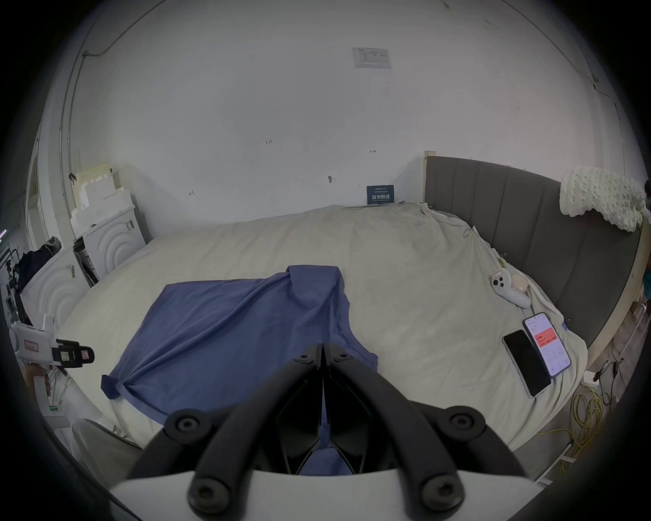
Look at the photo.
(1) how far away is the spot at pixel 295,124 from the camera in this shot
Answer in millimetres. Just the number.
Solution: 935
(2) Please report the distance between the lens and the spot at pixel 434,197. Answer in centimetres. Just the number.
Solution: 90.5
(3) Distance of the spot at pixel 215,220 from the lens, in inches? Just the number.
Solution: 47.9
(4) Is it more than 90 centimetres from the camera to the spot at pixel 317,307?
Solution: no
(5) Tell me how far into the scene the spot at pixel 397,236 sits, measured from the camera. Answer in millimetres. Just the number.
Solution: 675
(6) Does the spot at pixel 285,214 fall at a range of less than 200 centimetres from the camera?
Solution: yes
